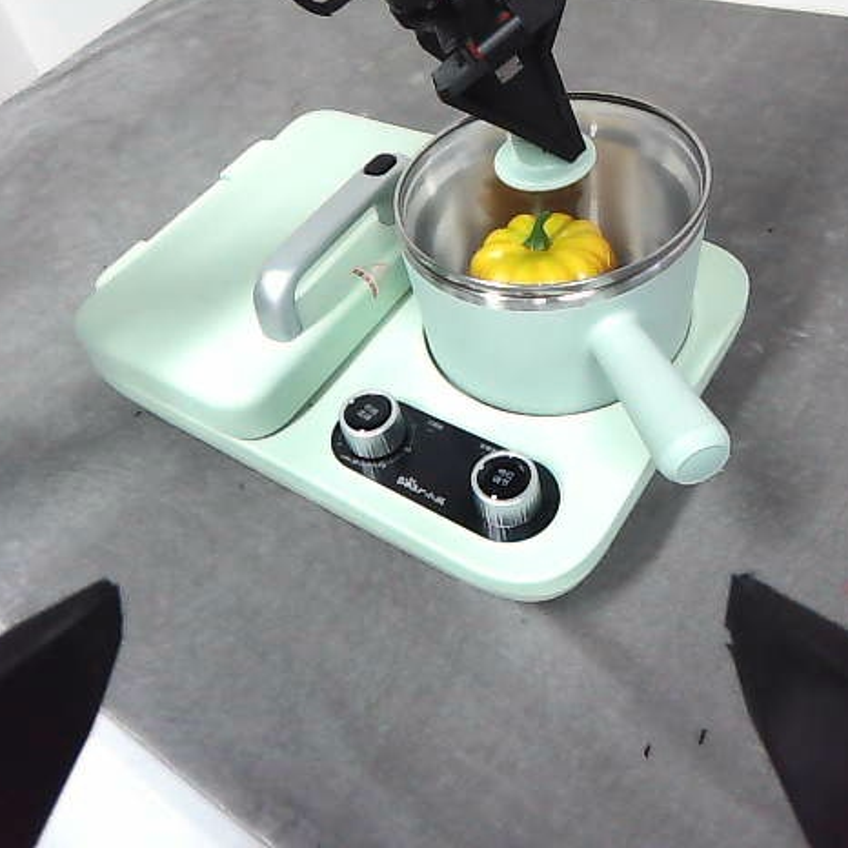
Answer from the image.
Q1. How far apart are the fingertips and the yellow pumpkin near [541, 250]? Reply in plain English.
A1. I'd put it at 34.3 cm.

